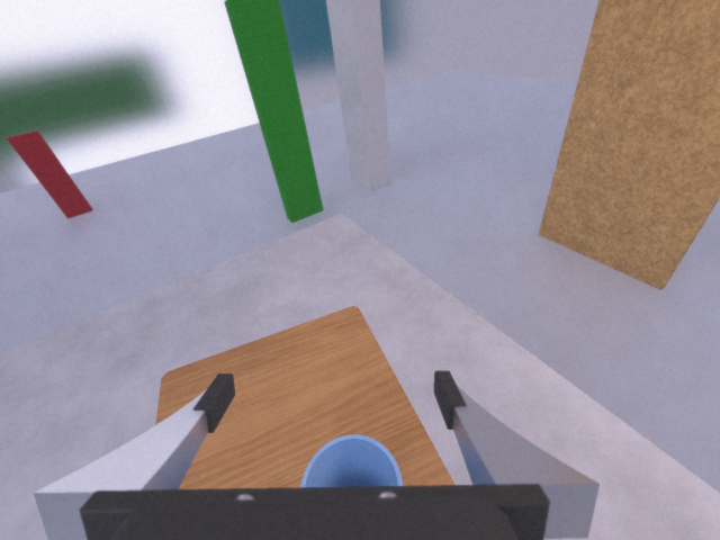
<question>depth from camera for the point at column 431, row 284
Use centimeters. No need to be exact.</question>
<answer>48</answer>
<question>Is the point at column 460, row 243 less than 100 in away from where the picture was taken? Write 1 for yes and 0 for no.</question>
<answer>1</answer>
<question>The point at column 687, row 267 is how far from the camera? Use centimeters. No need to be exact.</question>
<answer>144</answer>
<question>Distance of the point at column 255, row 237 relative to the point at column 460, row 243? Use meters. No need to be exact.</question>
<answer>1.22</answer>
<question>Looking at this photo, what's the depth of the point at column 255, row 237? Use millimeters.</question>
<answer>2062</answer>
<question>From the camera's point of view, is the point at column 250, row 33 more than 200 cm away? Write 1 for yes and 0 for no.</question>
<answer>0</answer>
